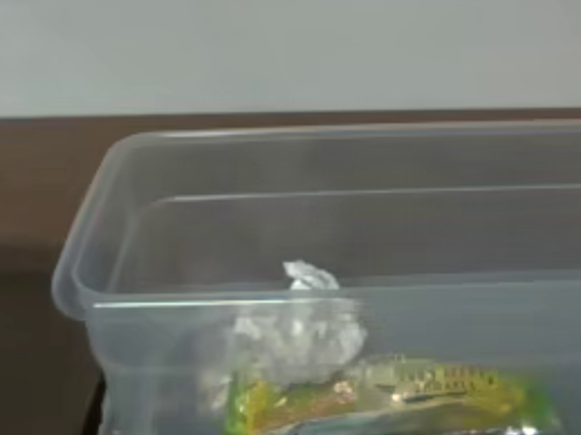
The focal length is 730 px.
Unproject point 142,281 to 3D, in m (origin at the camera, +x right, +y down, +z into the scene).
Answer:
(-0.068, 0.029, 0.339)

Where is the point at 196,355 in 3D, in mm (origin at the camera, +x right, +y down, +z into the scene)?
(-34, 50, 268)

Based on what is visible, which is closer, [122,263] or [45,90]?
[122,263]

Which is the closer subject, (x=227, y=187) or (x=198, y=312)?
(x=198, y=312)

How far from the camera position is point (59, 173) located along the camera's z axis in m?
0.539

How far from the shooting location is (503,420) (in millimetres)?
282

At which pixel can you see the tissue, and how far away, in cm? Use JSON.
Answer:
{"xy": [283, 328], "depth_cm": 25.7}

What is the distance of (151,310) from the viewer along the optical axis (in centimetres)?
24.9

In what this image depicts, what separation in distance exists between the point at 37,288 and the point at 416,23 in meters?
0.358

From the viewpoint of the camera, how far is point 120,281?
304 mm

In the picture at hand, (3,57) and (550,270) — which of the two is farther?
(3,57)

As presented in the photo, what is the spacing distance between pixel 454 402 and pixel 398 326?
0.170 ft

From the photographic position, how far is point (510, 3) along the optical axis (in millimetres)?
574

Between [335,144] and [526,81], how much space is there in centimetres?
33.3

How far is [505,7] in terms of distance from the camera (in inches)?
22.68

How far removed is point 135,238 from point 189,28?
1.002ft

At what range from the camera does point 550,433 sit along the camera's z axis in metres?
0.281

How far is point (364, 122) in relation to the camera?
60.2cm
